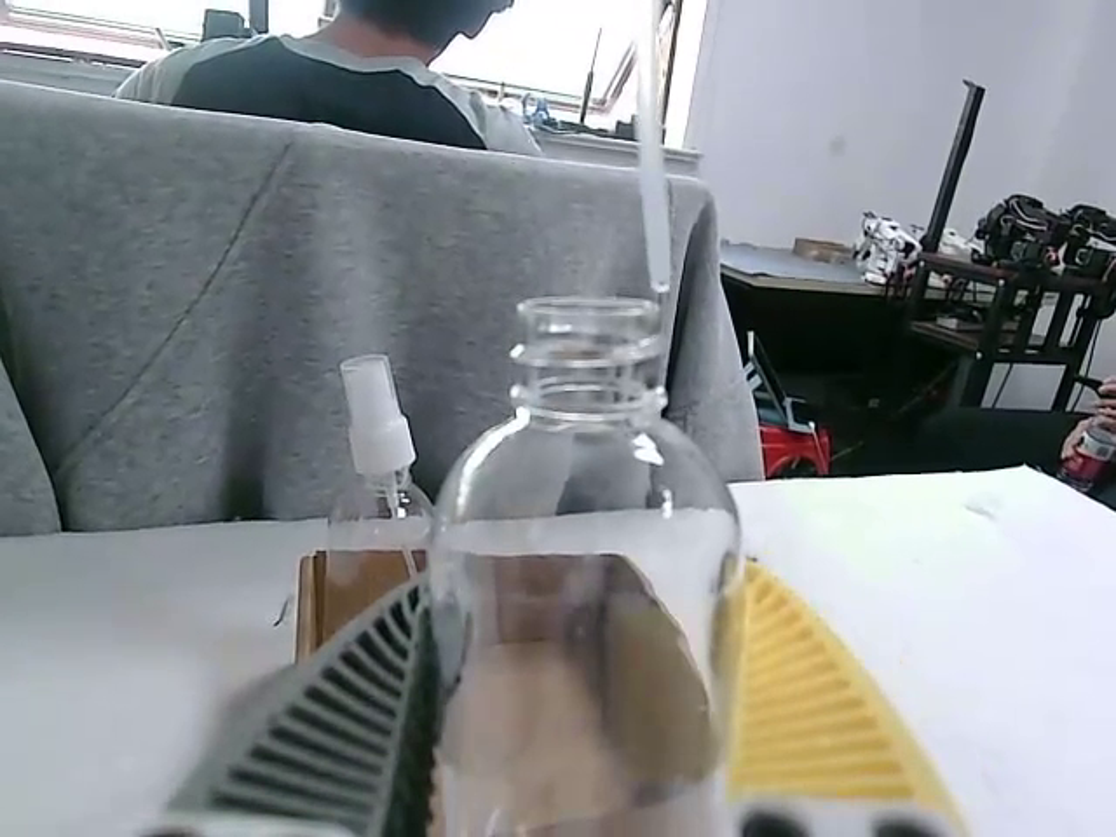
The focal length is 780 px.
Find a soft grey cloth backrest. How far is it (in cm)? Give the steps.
Position in the image: (199, 262)
Edge pixels: (323, 128), (323, 511)
Size in the image = 511 - 128 = 383 px
Physical size ≈ 21.3 cm
Distance from the camera = focal length * physical size / size in the image = 780 * 21.3 / 383 = 43.4 cm
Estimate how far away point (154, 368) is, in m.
0.401
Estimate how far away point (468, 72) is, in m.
1.987
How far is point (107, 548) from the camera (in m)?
0.410
